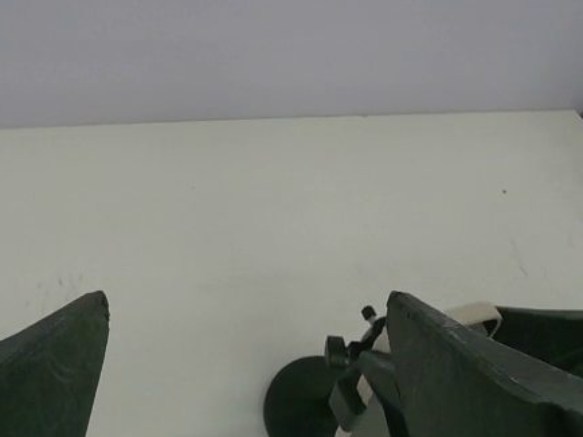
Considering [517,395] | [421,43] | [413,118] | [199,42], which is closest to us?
[517,395]

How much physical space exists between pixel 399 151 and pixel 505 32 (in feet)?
0.695

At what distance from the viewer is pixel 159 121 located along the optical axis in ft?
2.254

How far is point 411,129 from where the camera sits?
796mm

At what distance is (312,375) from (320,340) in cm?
5.4

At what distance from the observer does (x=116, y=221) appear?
1.892 feet

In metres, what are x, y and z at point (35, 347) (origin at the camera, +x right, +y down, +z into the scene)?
(-0.050, 0.025, 0.097)

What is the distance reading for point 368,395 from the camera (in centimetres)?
30.1

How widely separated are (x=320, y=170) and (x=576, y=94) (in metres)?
0.495

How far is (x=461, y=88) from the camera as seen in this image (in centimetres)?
80.8

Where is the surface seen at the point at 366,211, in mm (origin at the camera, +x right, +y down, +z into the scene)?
(93, -8, 673)

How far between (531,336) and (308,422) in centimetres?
25.2

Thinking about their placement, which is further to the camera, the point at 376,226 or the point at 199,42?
the point at 376,226

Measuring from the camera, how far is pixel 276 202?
64.8 cm

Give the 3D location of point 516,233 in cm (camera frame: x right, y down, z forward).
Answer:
(29.4, 2.0, 71.1)

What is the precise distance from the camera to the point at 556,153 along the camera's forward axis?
2.751 ft

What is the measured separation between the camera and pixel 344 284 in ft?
1.960

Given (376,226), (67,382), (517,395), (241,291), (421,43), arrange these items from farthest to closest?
1. (421,43)
2. (376,226)
3. (241,291)
4. (67,382)
5. (517,395)

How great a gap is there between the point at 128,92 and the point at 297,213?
254 mm

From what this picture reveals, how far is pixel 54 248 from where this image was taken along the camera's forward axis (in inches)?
21.18

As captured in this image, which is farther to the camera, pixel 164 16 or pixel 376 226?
pixel 376 226

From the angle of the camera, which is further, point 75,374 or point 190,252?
point 190,252
